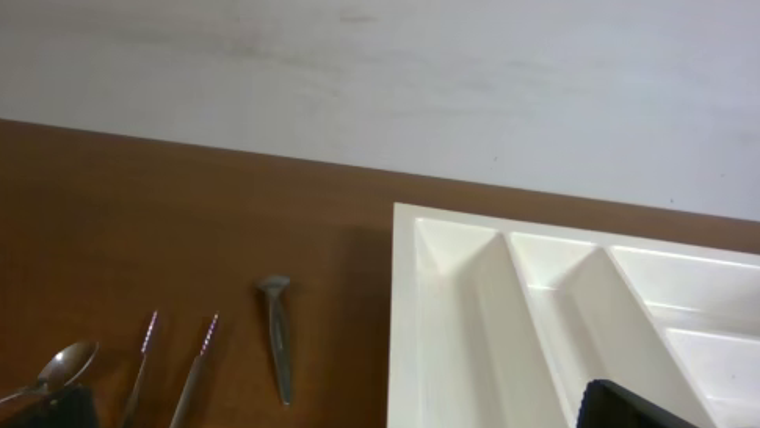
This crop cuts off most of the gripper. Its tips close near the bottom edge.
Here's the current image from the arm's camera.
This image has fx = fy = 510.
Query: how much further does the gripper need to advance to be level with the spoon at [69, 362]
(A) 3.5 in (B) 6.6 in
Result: (B)
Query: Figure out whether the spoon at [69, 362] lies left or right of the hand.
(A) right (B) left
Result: (B)
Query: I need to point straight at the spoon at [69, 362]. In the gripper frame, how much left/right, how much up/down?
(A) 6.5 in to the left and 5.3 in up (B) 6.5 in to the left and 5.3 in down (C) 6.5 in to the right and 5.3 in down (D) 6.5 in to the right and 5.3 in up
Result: (B)
